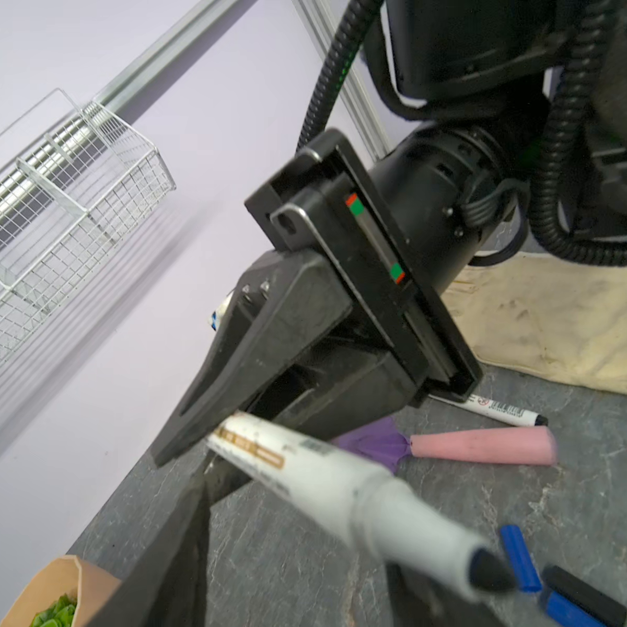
**Question:** Of the two upright gridlines in a rule-of-thirds overlay, which one, left or right, is closer to the pink-handled purple trowel?
**Answer:** right

**Question:** Stitching this image onto the right end of a panorama, would the pink-handled purple trowel sit nearer the stitch line than the far edge?
**Answer:** no

